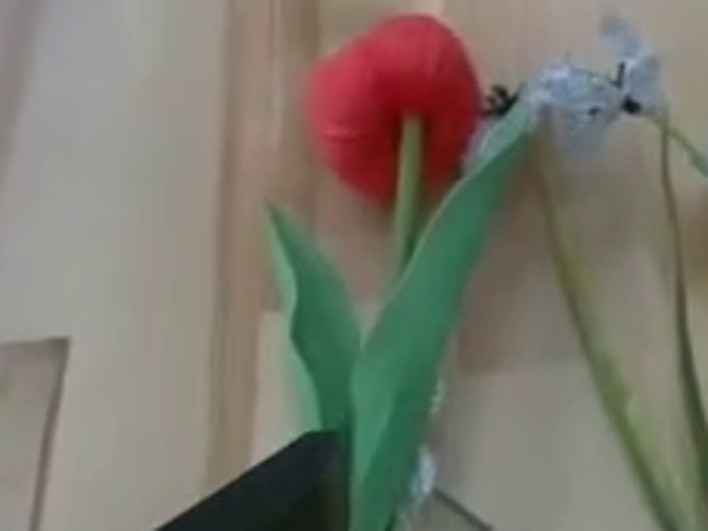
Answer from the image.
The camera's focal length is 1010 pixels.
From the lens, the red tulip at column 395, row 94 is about 21 cm away.
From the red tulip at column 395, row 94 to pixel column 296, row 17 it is 7 cm.
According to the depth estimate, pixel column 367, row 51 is 22 cm from the camera.
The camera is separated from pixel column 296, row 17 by 27 cm.
